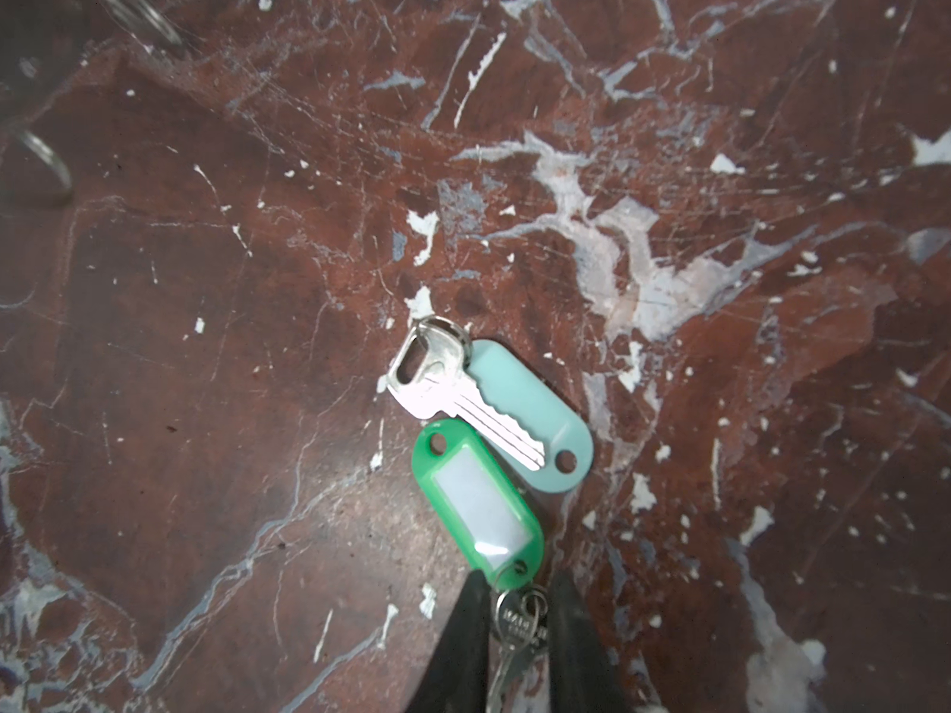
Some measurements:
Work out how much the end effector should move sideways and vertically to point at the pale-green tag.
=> right by 0.3 inches, up by 0.9 inches
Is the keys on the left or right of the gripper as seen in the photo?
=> left
